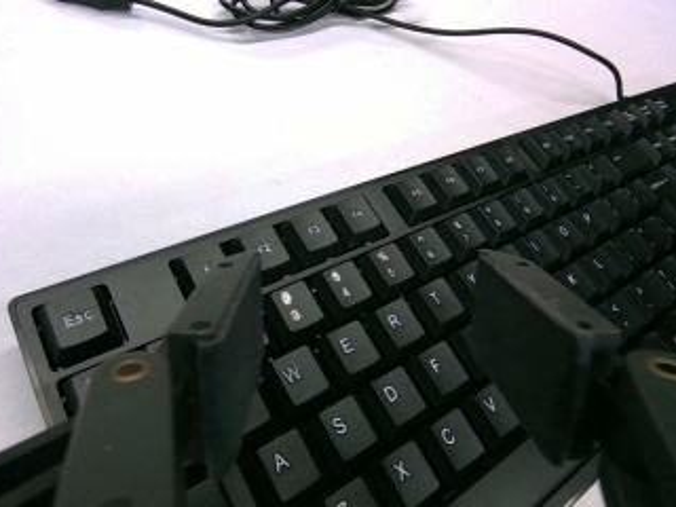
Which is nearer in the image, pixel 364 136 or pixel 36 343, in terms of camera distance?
pixel 36 343

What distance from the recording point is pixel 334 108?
224 millimetres

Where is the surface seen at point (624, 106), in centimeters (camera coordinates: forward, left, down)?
(26.9, -16.8, -8.6)

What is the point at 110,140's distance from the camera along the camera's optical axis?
0.176m

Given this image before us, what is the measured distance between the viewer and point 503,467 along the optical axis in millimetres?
134

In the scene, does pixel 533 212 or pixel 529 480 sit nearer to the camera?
pixel 529 480

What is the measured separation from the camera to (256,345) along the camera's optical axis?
0.093m

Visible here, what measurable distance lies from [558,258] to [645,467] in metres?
0.138

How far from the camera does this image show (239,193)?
0.180 metres

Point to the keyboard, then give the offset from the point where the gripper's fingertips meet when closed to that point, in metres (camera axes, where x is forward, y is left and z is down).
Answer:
[518, 212], offset (0.076, -0.065, -0.023)

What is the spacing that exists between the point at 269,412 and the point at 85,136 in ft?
0.425

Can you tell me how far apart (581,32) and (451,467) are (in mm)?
363

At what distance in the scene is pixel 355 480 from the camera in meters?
0.119

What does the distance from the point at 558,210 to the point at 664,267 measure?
53 mm

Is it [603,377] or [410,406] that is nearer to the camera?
[603,377]

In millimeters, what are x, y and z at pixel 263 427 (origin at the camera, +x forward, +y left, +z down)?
(119, 20, 45)

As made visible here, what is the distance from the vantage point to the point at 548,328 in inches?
2.98

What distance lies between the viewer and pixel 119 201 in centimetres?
16.3
